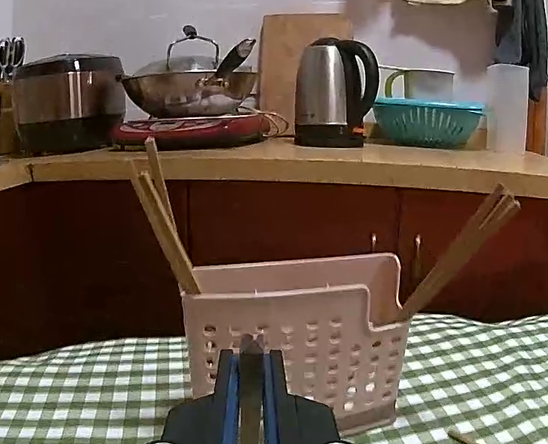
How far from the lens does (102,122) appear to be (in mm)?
1035

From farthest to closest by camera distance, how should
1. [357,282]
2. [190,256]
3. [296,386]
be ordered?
[190,256], [357,282], [296,386]

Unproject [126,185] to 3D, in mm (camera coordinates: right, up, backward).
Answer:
(-272, 71, -829)

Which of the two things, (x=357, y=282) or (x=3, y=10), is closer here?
(x=357, y=282)

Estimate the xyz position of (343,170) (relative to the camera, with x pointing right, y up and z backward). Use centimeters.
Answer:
(11.2, 8.4, -73.3)

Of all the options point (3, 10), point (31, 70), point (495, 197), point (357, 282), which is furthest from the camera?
point (3, 10)

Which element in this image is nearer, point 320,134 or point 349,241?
point 349,241

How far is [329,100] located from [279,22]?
0.444 metres

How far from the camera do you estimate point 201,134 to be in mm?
898

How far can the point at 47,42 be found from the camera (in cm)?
139.2

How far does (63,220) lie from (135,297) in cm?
22.0

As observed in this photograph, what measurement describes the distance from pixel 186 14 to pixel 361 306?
121.8 cm

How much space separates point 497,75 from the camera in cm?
96.4

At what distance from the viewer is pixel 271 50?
1234mm

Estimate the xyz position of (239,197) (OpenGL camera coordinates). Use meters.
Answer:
(-0.059, 0.042, -0.792)

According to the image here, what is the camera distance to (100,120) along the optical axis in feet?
3.381

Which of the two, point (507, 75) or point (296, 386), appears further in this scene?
point (507, 75)

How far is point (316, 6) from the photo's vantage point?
1.213 metres

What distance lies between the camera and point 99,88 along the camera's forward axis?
1.016m

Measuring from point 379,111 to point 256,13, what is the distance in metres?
0.507

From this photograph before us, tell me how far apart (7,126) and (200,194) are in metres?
0.695

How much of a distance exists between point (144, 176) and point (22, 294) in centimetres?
73.3

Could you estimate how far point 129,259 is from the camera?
867 millimetres
